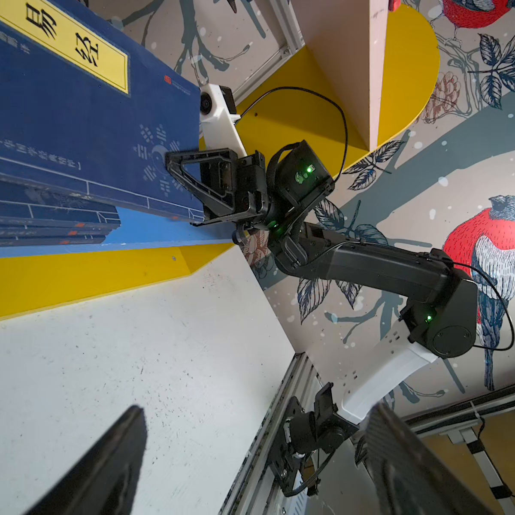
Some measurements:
To point directly at the top navy book located at (64, 111), which way does the arm need to shift in the wrist camera view, upward or downward?

up

How far does the arm still need to advance before the fingertips are even with the top navy book located at (64, 111)?

13.5 cm

What lateral correction lines the TCP up with the top navy book located at (64, 111)?

11.6 cm to the left

